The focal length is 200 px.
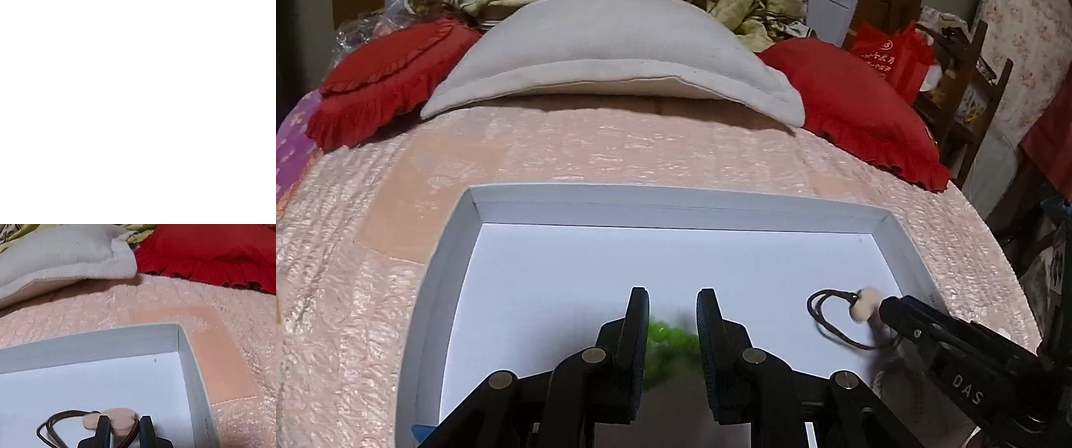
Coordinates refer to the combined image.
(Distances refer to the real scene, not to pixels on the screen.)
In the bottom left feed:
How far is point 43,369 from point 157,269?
240 mm

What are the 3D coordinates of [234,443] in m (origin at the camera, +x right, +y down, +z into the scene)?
(0.068, 0.070, 0.114)

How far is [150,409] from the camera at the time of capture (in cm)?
14.7

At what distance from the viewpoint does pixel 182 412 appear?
14.1 centimetres

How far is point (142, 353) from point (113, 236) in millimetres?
320

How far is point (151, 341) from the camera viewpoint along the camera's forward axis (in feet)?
0.602

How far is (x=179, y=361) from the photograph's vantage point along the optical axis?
180 millimetres

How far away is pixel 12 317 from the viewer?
0.316 m

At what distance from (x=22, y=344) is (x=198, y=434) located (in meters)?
0.182

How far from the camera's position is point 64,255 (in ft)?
0.941

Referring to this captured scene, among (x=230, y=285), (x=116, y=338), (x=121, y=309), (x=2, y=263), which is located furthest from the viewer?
(x=2, y=263)

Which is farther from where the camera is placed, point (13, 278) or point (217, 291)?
point (13, 278)

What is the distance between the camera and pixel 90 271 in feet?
0.928

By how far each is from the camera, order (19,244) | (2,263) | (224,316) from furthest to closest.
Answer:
(19,244) > (2,263) > (224,316)

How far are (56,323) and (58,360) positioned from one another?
87 millimetres

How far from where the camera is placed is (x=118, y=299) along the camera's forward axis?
275 millimetres

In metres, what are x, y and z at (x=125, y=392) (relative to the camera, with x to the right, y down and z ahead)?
(-0.010, 0.046, 0.162)

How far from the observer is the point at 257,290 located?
0.883 feet

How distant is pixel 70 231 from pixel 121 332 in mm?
266

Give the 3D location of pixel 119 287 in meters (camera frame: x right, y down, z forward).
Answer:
(-0.027, -0.075, 0.303)

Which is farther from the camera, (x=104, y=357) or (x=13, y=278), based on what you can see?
(x=13, y=278)

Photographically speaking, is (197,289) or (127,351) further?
(197,289)

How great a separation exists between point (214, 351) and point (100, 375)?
108mm
